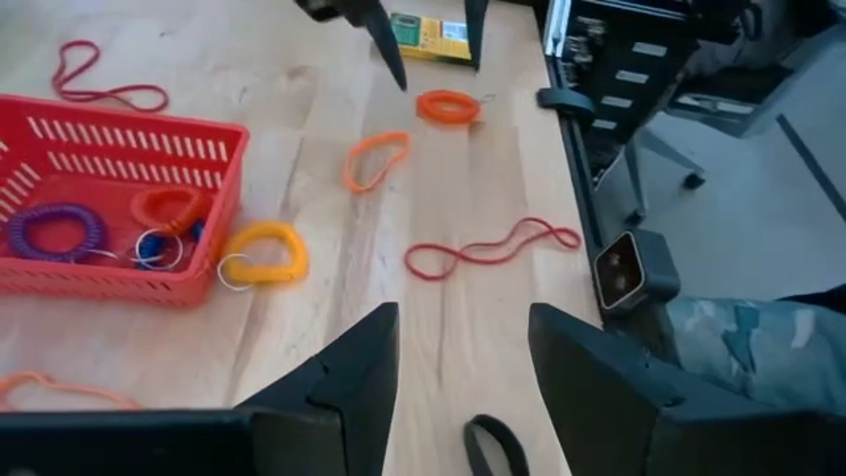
In this photo, which way should my eyes move to go from the purple coil at pixel <50, 212> to the orange coil at pixel <394, 136>, right or left? Return JSON. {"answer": "right"}
Which of the purple coil at pixel <50, 212> or the orange coil at pixel <394, 136> has the larger y coordinate if y increases downward in the image? Return JSON. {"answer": "the purple coil"}
Should a hand pushing the purple coil at pixel <50, 212> toward the gripper rest on its right side, camera's view? Return JSON. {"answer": "no"}
Imagine wiping the image blank with a sideways stroke beginning at the left border. Does the red basket at pixel <86, 156> vanish ahead of the centre point? Return JSON. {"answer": "yes"}
